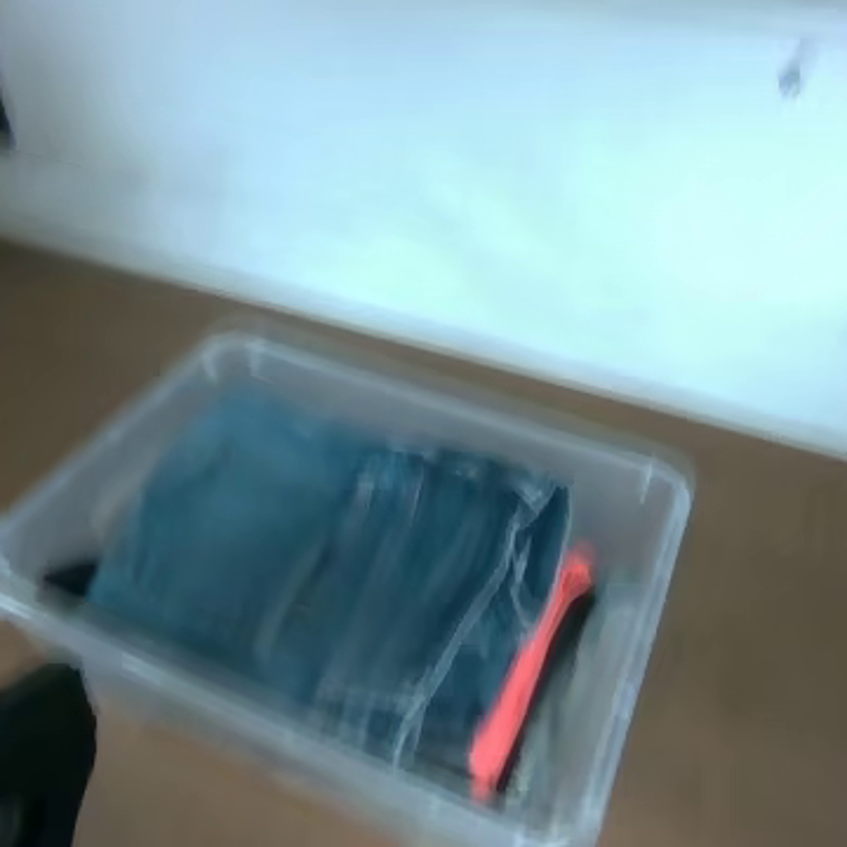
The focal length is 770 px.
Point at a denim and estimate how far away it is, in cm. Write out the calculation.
Location: (332, 554)
Edges: (156, 468), (518, 644)
Size in the image = √((518 − 156)² + (644 − 468)²) = 403 px
Physical size ≈ 27.7 cm
Distance from the camera = focal length × physical size ÷ size in the image = 770 × 27.7 ÷ 403 = 52.9 cm
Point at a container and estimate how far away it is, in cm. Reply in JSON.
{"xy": [627, 478], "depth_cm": 54.8}
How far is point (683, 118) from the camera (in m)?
0.633
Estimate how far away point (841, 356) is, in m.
0.708
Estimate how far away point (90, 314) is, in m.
0.876
